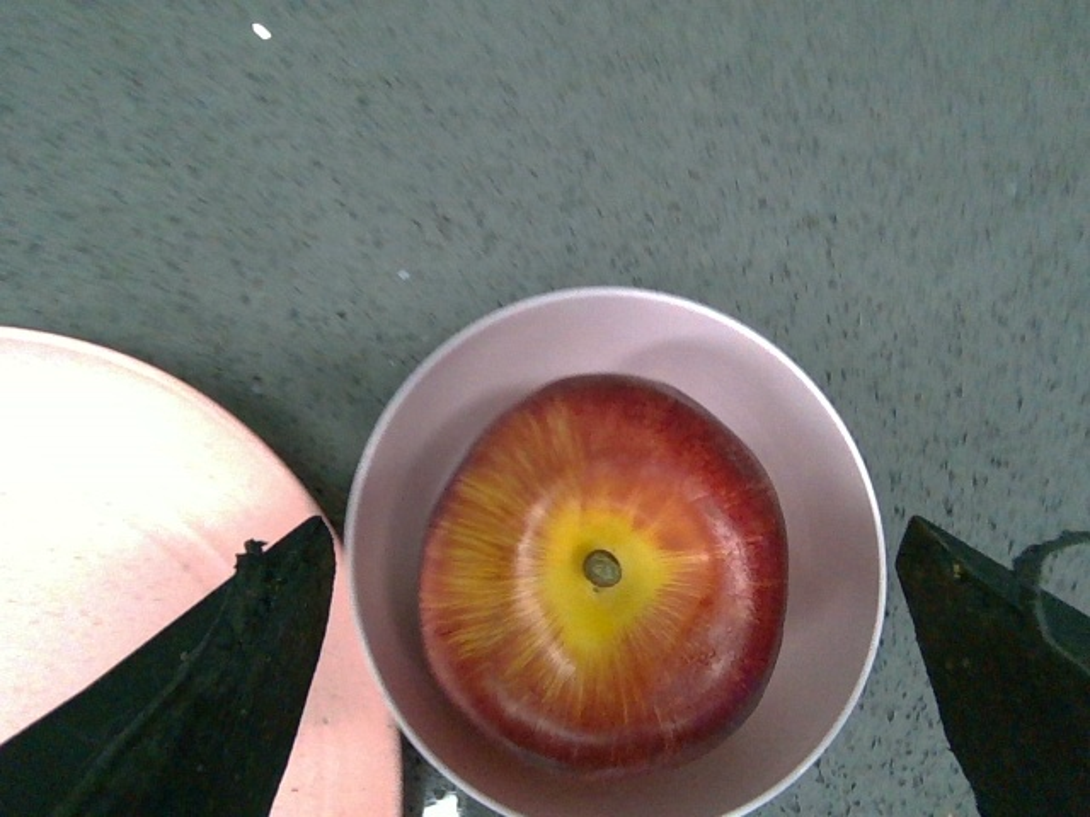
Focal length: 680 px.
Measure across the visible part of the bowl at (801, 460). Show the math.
Physical size ~ 11.3 cm
Edge pixels: (346, 552), (884, 552)
Size in pixels = 884 - 346 = 538 px
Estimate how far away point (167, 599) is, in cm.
17.3
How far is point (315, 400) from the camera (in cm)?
19.5
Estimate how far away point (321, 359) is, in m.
0.20
